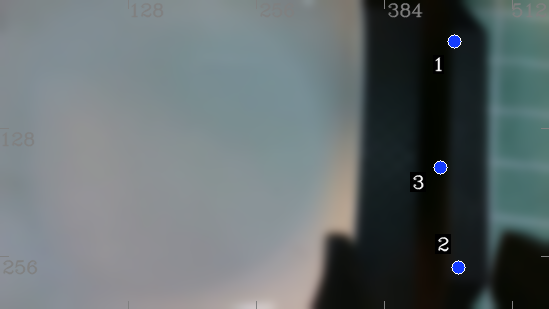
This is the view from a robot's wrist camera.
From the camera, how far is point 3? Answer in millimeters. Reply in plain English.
That's 261mm.
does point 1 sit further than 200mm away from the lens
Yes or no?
Yes.
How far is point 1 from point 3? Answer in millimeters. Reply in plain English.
roughly 88mm
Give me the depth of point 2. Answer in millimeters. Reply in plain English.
Estimated at 239mm.
